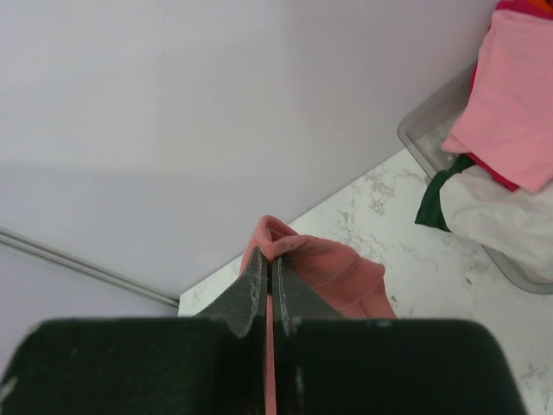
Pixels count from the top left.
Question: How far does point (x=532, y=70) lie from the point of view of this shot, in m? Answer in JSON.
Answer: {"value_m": 0.490}

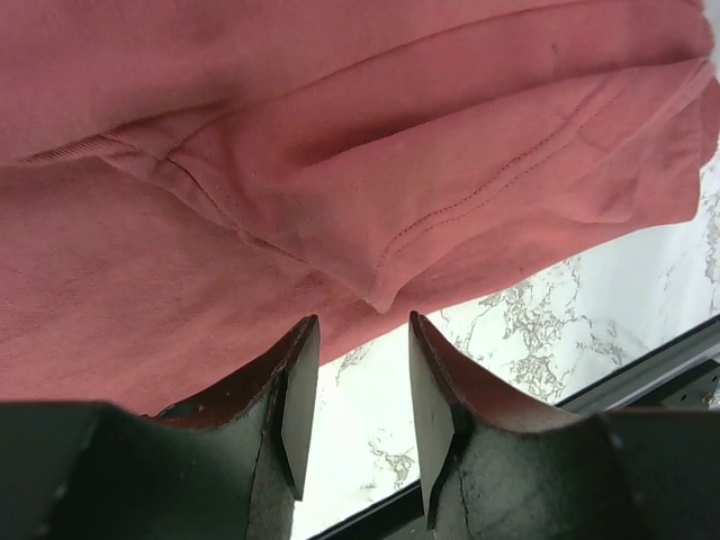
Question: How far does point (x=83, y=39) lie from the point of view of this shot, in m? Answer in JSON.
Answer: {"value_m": 0.110}

